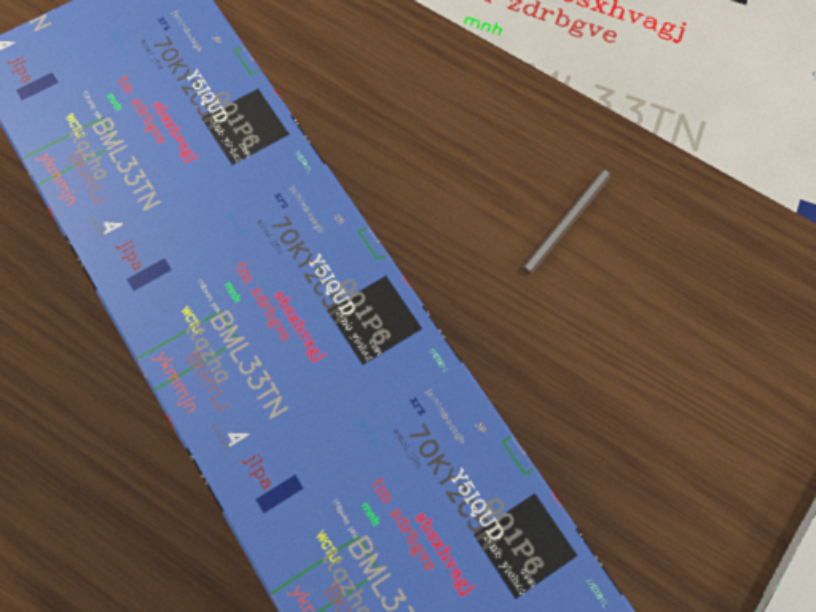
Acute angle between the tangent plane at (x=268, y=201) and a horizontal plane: 0 deg
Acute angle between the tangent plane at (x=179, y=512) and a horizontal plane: 0 deg
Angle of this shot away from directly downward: 20 deg
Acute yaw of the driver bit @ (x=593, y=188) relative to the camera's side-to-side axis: 51 deg
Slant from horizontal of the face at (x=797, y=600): 0 deg
